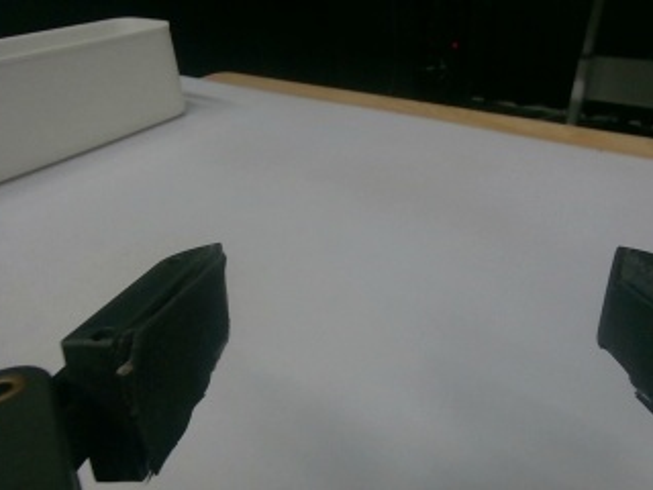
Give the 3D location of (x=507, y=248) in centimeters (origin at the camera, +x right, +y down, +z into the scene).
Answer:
(11.4, 0.2, 27.0)

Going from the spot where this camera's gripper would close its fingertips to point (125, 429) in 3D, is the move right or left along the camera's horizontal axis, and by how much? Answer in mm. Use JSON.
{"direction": "left", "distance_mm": 48}

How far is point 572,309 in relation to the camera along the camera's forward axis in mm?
223

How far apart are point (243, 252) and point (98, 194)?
6.44 inches

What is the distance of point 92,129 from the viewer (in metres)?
0.448

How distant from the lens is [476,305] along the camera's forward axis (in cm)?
23.3

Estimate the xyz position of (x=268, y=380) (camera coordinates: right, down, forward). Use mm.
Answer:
(-26, 63, 210)

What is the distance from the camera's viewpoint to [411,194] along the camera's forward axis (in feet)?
1.096

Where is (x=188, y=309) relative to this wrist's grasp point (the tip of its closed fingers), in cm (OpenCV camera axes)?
(-4.3, 0.4, -3.4)

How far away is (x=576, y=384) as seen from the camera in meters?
0.187

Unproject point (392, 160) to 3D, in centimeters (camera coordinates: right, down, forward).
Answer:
(5.9, -7.5, 38.7)

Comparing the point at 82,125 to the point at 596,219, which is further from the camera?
the point at 82,125

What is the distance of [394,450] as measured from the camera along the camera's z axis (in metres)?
0.175

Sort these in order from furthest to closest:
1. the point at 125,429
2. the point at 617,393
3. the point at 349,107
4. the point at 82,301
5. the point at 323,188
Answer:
the point at 349,107
the point at 323,188
the point at 82,301
the point at 617,393
the point at 125,429

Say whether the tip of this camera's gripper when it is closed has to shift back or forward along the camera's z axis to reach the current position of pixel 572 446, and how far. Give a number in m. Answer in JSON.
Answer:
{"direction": "forward", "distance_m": 0.055}

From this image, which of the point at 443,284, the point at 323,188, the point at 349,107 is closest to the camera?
the point at 443,284

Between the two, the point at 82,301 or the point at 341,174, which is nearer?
the point at 82,301

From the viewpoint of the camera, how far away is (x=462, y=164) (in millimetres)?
368

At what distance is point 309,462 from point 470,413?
0.069 meters

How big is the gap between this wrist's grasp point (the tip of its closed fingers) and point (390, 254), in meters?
0.167

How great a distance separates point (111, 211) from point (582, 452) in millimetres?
344

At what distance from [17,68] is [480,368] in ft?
1.388

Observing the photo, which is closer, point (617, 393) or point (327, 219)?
point (617, 393)

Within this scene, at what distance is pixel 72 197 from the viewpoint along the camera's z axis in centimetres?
38.1

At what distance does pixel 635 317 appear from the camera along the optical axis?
0.076 metres

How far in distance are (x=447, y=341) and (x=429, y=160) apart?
0.683 ft

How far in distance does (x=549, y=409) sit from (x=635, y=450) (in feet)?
0.108
